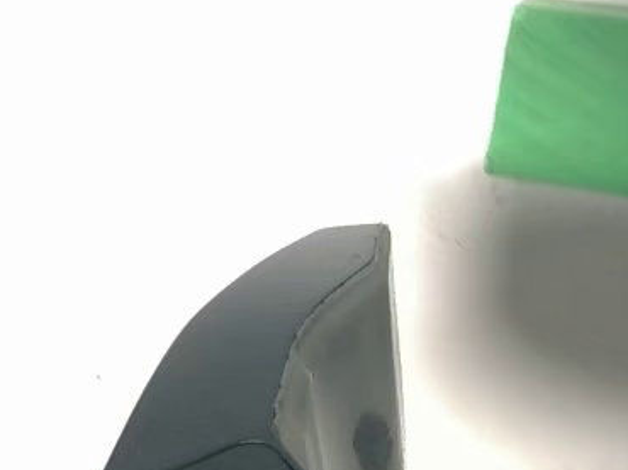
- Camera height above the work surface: 8in
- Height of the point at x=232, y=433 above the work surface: 6in
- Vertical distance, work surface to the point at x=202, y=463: 6in
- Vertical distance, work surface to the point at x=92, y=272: 0in
